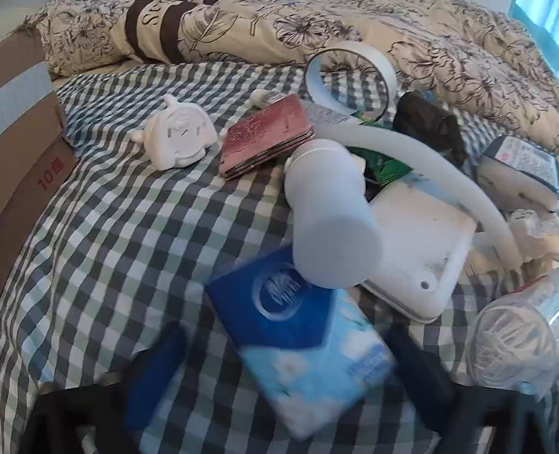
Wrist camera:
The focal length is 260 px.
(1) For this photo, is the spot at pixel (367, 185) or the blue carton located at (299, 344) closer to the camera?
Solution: The blue carton located at (299, 344).
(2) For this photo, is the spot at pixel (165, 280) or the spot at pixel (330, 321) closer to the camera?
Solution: The spot at pixel (330, 321).
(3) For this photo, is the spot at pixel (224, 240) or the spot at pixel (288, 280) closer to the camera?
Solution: The spot at pixel (288, 280).
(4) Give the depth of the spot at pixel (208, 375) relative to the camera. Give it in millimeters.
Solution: ~93 mm.
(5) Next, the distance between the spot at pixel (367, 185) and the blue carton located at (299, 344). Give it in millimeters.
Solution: ~112 mm.
